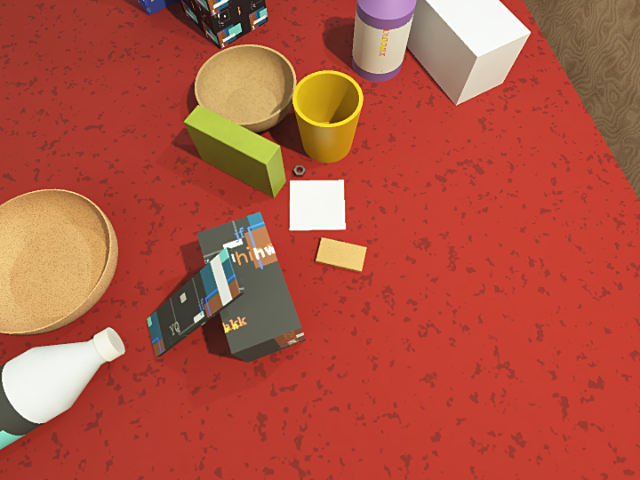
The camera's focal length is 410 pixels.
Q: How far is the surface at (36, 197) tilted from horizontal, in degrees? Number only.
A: 84
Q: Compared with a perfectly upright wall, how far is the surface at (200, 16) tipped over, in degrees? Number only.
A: 0
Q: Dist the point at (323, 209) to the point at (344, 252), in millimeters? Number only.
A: 61
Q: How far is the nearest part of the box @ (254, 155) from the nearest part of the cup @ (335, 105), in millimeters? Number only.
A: 39
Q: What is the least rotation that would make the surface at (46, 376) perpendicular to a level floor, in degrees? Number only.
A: 61
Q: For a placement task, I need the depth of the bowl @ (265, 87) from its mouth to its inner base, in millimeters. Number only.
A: 42
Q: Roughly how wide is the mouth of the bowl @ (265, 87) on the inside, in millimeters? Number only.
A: 119
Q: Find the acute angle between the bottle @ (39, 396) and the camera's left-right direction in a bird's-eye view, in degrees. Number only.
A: 32
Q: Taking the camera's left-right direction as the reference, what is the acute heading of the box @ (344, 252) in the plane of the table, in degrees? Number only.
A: 14
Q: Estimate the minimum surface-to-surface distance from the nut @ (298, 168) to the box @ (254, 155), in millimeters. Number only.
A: 14
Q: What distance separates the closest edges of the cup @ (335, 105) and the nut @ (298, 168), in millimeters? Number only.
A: 18
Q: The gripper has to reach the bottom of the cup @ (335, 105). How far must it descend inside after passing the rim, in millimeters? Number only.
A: 77
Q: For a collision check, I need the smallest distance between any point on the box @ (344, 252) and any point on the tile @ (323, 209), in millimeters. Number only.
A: 11
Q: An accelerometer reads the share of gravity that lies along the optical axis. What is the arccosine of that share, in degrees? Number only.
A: 22
